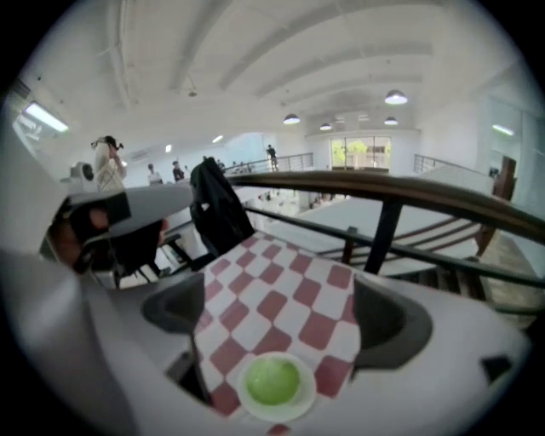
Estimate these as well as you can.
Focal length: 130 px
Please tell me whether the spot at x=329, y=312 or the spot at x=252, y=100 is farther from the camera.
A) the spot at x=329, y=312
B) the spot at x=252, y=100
B

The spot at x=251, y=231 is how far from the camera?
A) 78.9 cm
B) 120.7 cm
A

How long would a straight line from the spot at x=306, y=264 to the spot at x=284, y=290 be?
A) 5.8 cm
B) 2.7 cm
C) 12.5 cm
C

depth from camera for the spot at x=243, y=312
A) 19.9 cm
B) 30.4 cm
B

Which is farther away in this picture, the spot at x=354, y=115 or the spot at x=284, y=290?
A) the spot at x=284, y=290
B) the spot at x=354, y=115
B

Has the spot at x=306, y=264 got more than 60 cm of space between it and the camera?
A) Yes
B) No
B

